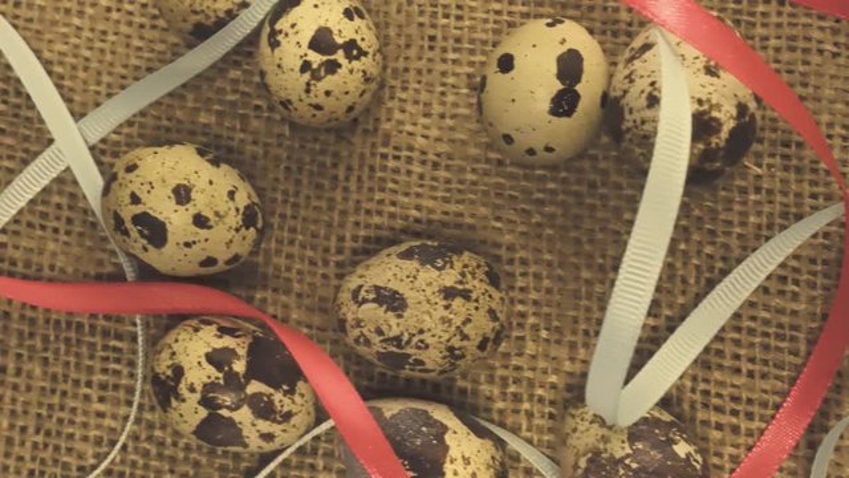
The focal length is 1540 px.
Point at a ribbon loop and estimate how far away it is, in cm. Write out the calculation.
Pixel: (645, 242)
Opposite edges: (605, 420), (677, 53)
Apparent size = sqrt((677 - 605)^2 + (420 - 53)^2) = 374 px
True size ≈ 7.1 cm
Distance from the camera = focal length * true size / apparent size = 1540 * 7.1 / 374 = 29.2 cm
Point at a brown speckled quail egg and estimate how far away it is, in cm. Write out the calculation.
Pixel: (423, 310)
Opposite edges: (337, 308), (504, 310)
Apparent size = sqrt((504 - 337)^2 + (310 - 308)^2) = 167 px
True size ≈ 3.2 cm
Distance from the camera = focal length * true size / apparent size = 1540 * 3.2 / 167 = 29.5 cm
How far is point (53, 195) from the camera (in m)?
0.32
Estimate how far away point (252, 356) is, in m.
0.30
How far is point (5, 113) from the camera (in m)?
0.33
